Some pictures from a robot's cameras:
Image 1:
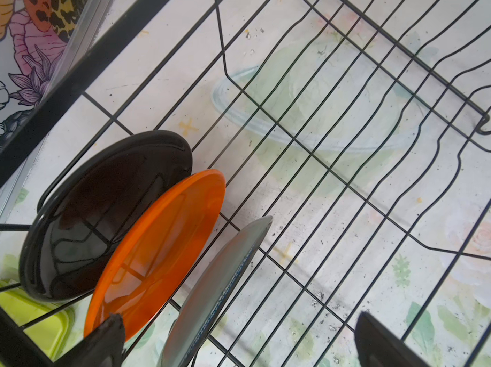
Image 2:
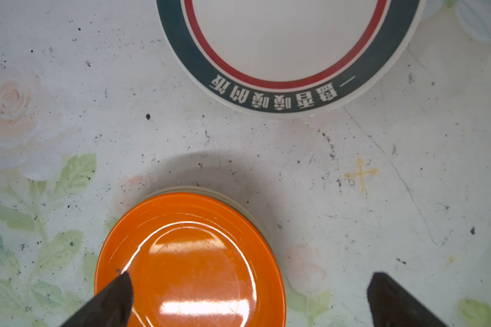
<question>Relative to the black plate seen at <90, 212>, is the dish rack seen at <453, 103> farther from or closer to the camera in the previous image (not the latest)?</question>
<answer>farther</answer>
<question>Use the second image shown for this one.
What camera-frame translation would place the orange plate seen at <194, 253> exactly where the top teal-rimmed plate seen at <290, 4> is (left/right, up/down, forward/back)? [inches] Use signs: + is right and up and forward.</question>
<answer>(3.0, 7.0, -1.0)</answer>
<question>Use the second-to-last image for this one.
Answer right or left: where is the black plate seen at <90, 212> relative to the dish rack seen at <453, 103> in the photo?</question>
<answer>left</answer>
